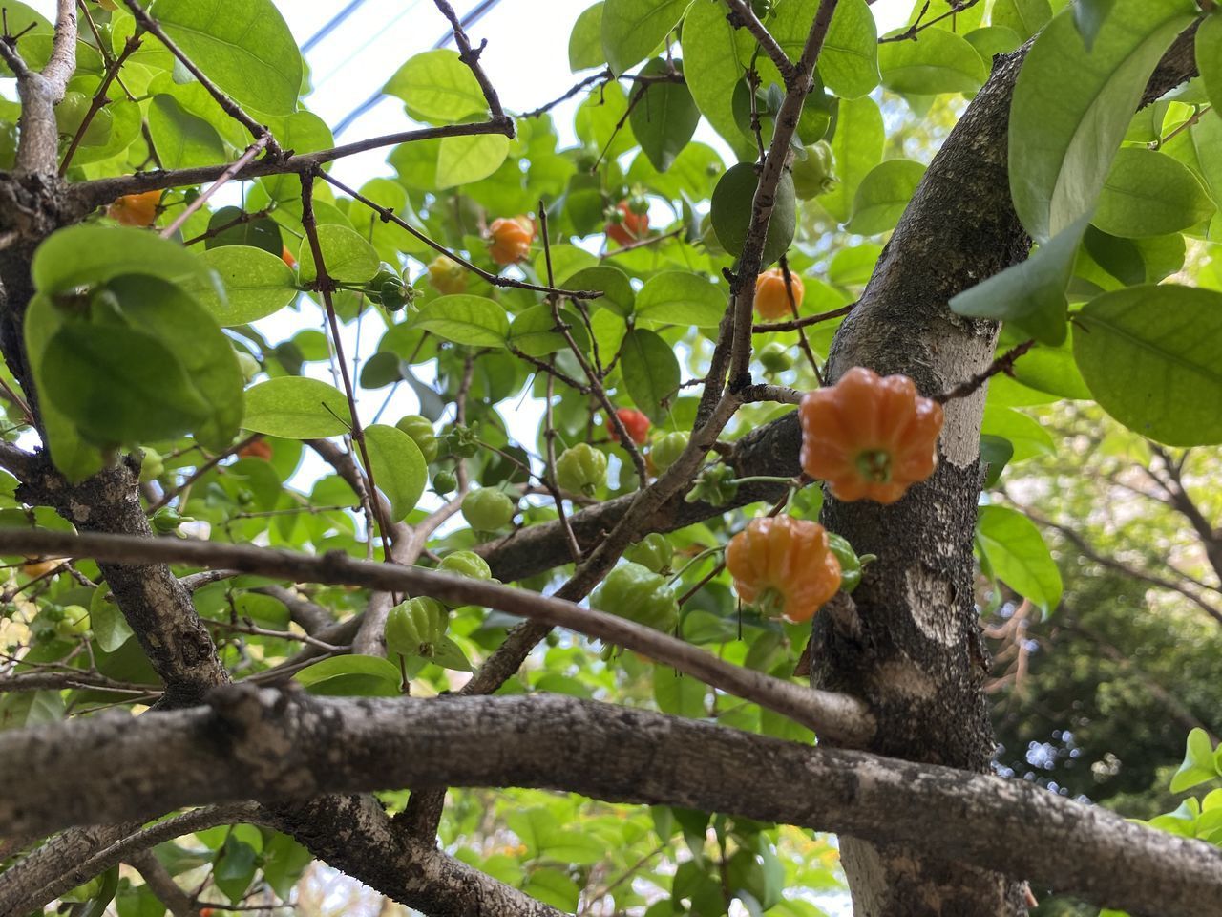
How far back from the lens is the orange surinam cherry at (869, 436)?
~23.8 cm
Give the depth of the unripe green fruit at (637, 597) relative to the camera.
~31.4 cm
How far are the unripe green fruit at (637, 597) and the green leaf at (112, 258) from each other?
~16.0 cm
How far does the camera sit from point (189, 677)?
~27.9 cm
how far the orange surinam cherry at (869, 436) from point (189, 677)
~15.8 cm
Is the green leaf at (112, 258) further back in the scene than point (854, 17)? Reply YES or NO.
NO
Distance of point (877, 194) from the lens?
~40.9 cm
